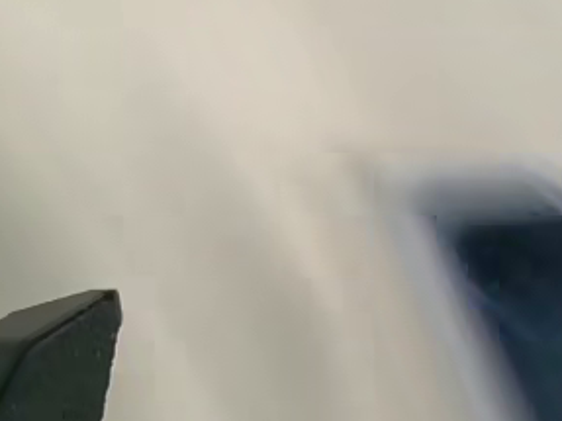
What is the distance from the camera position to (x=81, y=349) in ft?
0.290

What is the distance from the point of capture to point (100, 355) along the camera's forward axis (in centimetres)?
9.7

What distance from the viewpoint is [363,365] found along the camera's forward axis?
214 millimetres

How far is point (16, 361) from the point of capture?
7.1cm

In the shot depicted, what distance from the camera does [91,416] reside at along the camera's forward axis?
0.092m

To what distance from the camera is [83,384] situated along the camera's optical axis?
0.089m

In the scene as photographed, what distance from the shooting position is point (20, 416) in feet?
0.228

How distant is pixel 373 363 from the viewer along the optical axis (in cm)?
21.6

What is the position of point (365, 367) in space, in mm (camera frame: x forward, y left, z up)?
(214, -24, -44)

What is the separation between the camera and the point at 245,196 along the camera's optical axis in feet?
0.719
